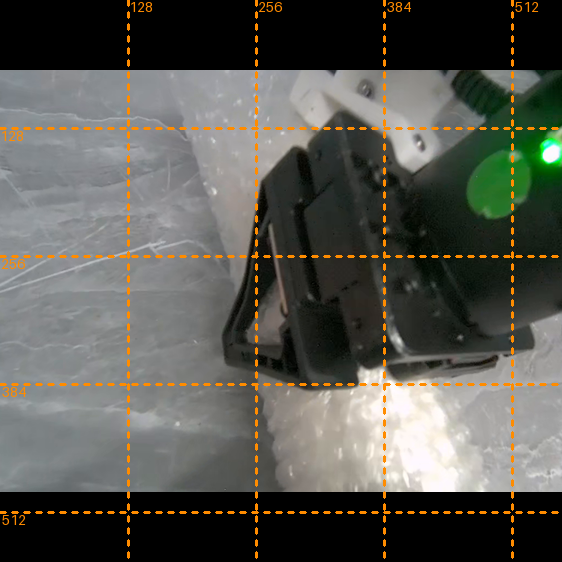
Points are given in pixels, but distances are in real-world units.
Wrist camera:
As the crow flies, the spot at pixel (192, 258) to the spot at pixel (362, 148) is one hundred fifty-five millimetres.
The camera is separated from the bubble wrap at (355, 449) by one hundred twenty-one millimetres.
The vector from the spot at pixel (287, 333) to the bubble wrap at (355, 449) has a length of forty-seven millimetres.
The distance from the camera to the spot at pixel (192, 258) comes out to two hundred thirty-eight millimetres.
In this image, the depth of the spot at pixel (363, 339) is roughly eighty-five millimetres.
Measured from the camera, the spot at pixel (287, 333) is one hundred fourteen millimetres away.
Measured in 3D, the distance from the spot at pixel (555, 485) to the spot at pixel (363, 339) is one hundred ninety-six millimetres.
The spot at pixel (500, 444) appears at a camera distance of one hundred ninety millimetres.
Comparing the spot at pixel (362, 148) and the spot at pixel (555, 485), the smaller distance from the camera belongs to the spot at pixel (362, 148).
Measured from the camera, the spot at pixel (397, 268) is eighty-nine millimetres away.
